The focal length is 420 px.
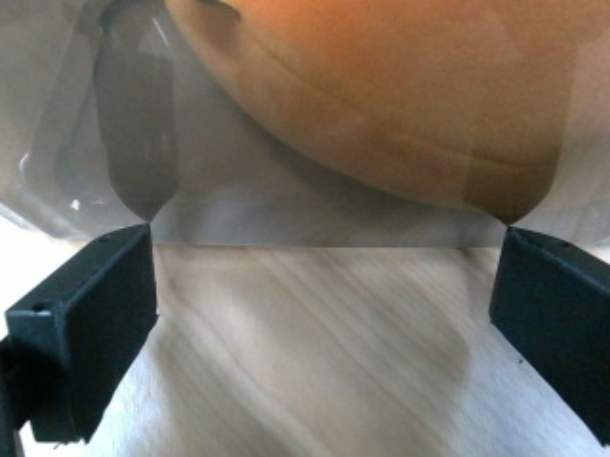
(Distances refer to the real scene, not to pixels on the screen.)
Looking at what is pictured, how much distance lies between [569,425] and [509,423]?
14 millimetres

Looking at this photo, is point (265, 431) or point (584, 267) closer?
point (584, 267)

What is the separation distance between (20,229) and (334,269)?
9.0cm

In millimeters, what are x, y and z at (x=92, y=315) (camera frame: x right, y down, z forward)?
(-32, 13, 61)

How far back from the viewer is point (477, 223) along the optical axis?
0.311ft

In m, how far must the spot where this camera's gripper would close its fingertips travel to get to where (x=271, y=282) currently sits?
0.01

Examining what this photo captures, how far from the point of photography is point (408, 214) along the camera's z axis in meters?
0.10

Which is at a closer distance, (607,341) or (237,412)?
(607,341)

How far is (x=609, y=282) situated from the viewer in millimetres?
65

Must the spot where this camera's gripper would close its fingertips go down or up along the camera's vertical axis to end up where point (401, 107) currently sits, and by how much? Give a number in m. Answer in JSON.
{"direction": "up", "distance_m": 0.022}

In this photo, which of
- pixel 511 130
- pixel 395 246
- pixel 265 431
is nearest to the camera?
pixel 511 130

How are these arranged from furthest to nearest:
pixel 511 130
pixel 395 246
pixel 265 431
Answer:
1. pixel 395 246
2. pixel 265 431
3. pixel 511 130

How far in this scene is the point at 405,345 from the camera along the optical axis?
108mm

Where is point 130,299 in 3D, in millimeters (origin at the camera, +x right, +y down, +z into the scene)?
(-31, 13, 73)

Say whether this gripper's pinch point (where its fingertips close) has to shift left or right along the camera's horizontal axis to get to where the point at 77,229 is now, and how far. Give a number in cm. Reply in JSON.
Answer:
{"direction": "left", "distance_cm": 5.8}

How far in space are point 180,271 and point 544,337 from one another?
0.281 feet

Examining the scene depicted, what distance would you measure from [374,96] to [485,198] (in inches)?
1.47

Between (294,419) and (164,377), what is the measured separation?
33 mm

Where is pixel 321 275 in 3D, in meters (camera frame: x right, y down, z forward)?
(0.004, 0.013, 0.115)

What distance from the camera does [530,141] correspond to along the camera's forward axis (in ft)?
0.21

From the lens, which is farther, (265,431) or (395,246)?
(395,246)

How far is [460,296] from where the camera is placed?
116 millimetres

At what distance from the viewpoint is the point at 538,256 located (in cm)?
7.5

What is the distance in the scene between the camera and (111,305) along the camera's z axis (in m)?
0.07

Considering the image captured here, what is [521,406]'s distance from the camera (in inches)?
4.08

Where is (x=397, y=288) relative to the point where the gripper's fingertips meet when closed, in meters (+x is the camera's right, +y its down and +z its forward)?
(0.023, 0.010, 0.003)
